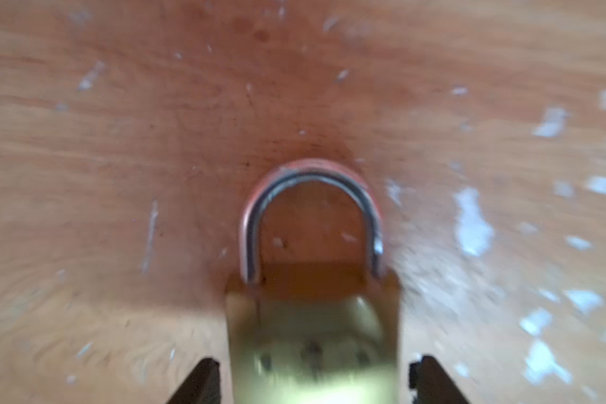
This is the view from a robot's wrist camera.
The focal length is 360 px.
### Quick question: up or down in the image to get the gripper away from the steel shackle?
down

### Is 50 millimetres forward too short, in the sense that the gripper's fingertips would stop short of the steel shackle? Reply YES or NO.
NO.

### Toward the steel shackle, does the brass padlock need to move up or down in the image?
up

